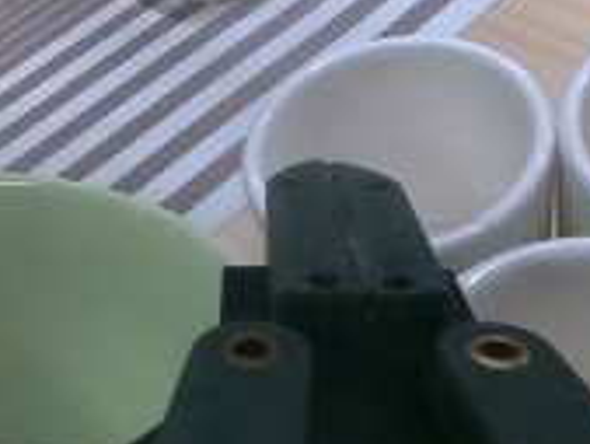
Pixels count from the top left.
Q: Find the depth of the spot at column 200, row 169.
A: Approximately 261 millimeters.
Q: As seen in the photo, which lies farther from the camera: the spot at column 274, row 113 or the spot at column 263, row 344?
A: The spot at column 274, row 113.
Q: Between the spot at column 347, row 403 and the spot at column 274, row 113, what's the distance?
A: Approximately 100 millimeters.
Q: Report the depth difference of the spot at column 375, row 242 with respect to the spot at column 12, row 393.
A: Approximately -89 millimeters.
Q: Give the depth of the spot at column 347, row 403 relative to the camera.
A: Approximately 79 millimeters.
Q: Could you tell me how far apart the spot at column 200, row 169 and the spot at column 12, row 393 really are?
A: Approximately 108 millimeters.
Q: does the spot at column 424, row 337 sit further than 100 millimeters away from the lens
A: No.
